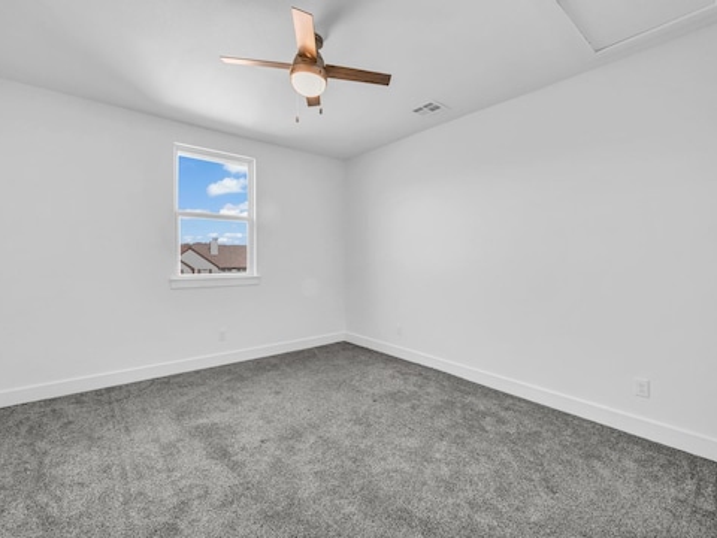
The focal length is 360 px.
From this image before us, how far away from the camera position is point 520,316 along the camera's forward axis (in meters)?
3.04

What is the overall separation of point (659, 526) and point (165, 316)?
4042 mm

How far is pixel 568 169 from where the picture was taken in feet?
8.89

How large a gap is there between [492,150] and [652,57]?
4.07 ft

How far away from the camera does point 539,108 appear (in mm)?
2883

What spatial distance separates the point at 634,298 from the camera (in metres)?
2.38

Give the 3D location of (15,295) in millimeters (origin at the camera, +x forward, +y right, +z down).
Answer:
(3052, -2781, 215)

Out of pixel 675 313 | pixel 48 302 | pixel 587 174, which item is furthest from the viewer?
pixel 48 302

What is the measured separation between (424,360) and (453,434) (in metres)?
1.52

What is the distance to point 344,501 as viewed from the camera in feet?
5.84

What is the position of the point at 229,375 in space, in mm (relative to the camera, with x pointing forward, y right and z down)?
(3731, -1309, 1093)

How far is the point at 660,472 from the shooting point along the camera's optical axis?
1924 mm

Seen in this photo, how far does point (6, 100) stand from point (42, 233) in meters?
1.06

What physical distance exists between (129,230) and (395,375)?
117 inches

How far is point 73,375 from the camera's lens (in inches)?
129

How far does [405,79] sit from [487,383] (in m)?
2.72

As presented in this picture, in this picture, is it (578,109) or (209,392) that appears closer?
(578,109)

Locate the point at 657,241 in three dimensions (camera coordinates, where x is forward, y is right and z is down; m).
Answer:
(2.27, 1.96, -0.18)

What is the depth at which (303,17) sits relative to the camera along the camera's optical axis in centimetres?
176

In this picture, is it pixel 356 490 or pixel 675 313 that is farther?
pixel 675 313

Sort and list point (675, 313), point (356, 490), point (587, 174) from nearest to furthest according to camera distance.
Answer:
point (356, 490)
point (675, 313)
point (587, 174)

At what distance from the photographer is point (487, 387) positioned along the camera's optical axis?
10.7 feet

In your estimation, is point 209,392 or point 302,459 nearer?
point 302,459
